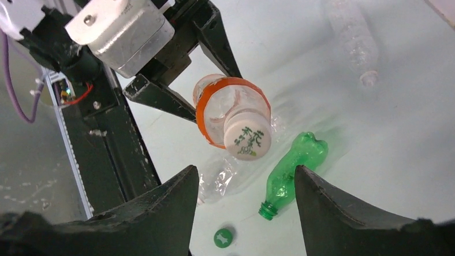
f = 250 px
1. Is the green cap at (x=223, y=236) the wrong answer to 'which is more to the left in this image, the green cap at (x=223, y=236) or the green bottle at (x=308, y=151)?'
no
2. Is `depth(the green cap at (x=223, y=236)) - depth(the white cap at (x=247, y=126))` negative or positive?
positive
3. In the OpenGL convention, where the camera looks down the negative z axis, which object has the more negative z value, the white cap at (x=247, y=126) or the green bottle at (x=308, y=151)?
the green bottle
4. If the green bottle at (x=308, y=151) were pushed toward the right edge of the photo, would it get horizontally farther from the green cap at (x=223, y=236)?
yes
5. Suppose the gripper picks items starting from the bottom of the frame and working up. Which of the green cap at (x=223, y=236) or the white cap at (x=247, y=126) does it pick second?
the white cap
